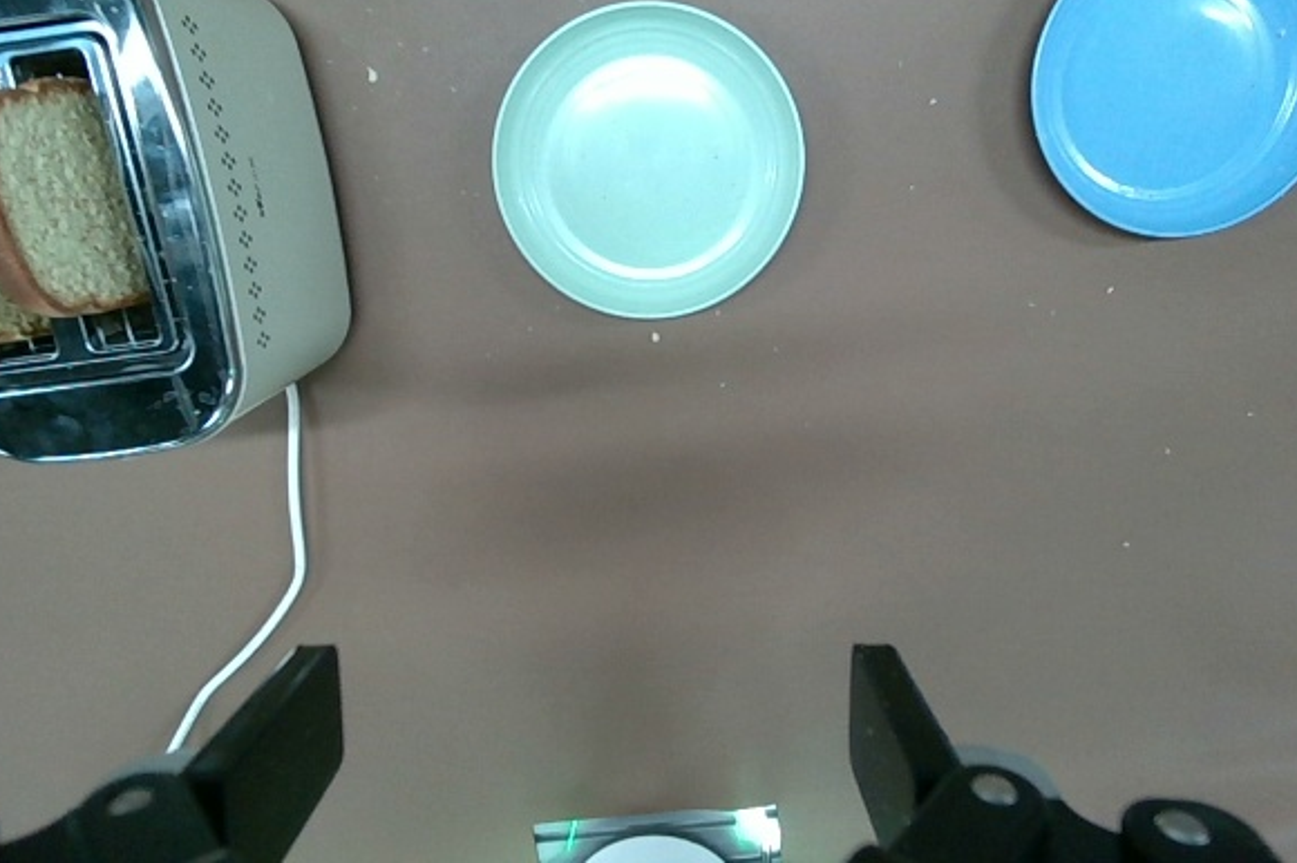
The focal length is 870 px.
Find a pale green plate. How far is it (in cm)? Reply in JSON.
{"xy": [649, 159], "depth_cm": 56.7}
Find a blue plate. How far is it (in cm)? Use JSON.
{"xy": [1197, 68], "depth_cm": 54.7}
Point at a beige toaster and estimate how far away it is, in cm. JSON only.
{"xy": [267, 173], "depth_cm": 47.3}
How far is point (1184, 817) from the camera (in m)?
0.096
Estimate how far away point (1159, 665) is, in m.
0.652
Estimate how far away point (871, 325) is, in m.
0.597
